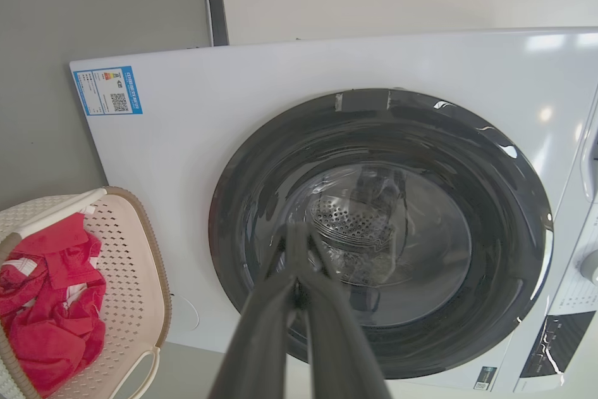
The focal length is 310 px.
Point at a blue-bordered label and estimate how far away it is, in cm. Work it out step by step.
Position in the image: (105, 85)
Endpoints: (105, 68), (110, 114)
Apparent span = √((110 − 105)² + (114 − 68)²) = 46 px
Actual span ≈ 6.4 cm
Distance from the camera = focal length × actual span ÷ apparent span = 310 × 6.4 ÷ 46 = 43.1 cm
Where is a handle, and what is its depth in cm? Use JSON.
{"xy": [147, 383], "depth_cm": 45.5}
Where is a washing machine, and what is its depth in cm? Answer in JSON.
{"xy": [465, 149], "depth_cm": 36.4}
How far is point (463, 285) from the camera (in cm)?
45.7
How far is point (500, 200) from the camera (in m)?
0.381
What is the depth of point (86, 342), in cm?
46.9
